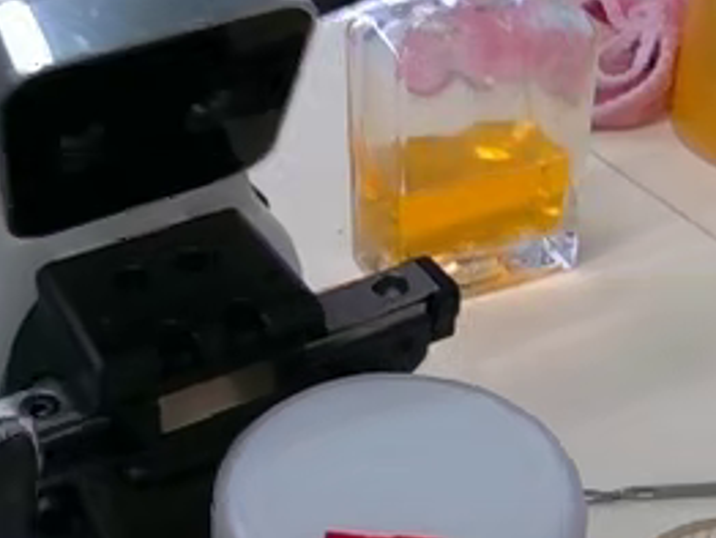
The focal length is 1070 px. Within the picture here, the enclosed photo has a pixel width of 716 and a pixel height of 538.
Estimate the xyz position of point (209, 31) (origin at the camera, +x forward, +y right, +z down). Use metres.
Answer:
(0.124, -0.017, -0.027)

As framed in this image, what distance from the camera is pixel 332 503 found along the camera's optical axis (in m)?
0.102

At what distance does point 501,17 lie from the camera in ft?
1.429

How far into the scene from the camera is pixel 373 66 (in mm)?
450

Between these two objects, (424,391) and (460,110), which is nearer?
(424,391)

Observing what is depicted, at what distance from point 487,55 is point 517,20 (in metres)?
0.018

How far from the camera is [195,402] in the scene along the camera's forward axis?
5.88 inches

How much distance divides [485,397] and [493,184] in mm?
352

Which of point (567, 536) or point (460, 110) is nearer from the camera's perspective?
point (567, 536)

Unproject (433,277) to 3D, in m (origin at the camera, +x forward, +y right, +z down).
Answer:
(0.175, 0.012, 0.002)

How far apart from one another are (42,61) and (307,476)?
54 mm

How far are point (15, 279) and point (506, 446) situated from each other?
0.090 meters

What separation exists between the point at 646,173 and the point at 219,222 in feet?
1.452

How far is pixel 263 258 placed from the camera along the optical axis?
0.547 ft

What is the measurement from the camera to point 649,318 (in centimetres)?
46.7

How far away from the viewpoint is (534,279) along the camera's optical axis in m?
0.493

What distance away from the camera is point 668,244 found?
0.517 metres

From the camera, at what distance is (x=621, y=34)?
0.617 meters

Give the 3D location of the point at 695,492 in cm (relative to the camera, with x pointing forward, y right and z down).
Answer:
(37.3, 11.7, 7.8)

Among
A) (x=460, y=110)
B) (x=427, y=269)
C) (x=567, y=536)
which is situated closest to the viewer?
(x=567, y=536)

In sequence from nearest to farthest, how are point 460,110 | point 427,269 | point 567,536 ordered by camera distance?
point 567,536
point 427,269
point 460,110

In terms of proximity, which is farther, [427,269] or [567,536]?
[427,269]

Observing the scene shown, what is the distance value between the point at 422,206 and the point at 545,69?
7.3 centimetres
